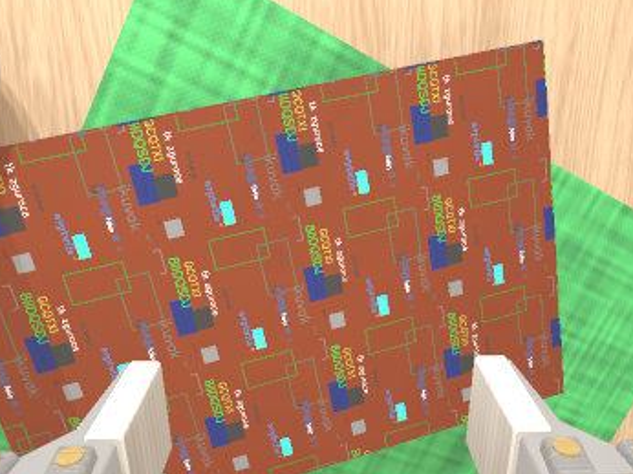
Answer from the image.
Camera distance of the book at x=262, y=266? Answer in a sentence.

The book at x=262, y=266 lies at roughly 19.6 centimeters from the camera.

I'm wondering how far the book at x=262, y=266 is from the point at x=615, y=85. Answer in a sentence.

In the real scene, the point at x=615, y=85 and the book at x=262, y=266 are separated by 17.6 centimeters, point to point.

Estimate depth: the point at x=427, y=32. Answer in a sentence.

The z-distance from the camera to the point at x=427, y=32 is 20.6 centimeters.

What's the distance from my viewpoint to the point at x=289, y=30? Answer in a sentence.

The point at x=289, y=30 lies at roughly 19.5 centimeters from the camera.

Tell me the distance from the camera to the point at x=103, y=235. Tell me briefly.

The camera depth at the point at x=103, y=235 is 18.2 centimeters.

